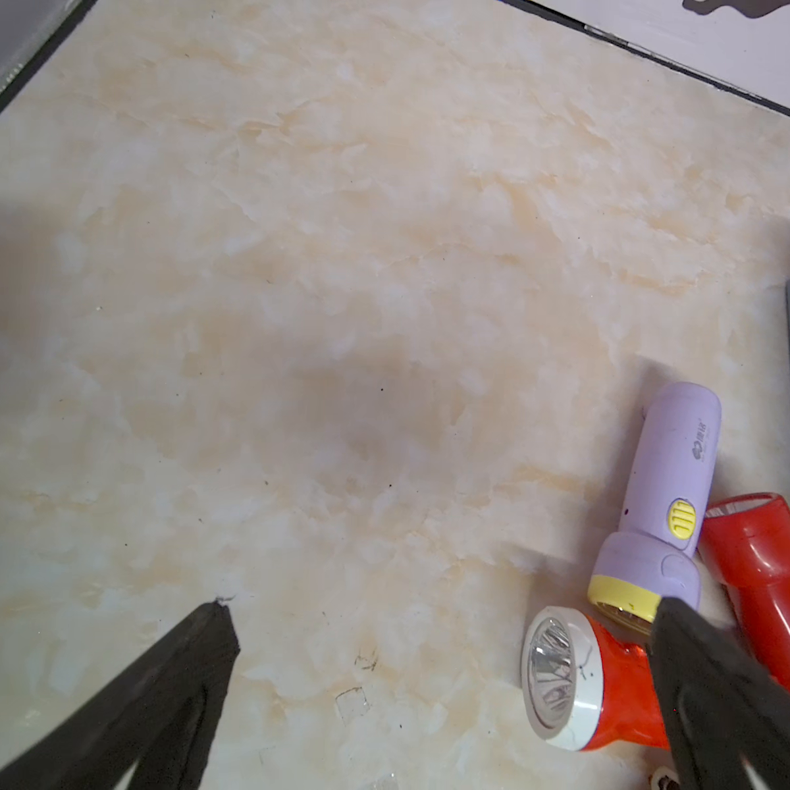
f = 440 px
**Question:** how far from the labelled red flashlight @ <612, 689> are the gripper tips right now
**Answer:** 11.7cm

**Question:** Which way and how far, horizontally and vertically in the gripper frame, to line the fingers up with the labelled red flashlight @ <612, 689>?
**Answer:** 6.8cm to the right; 8.6cm down

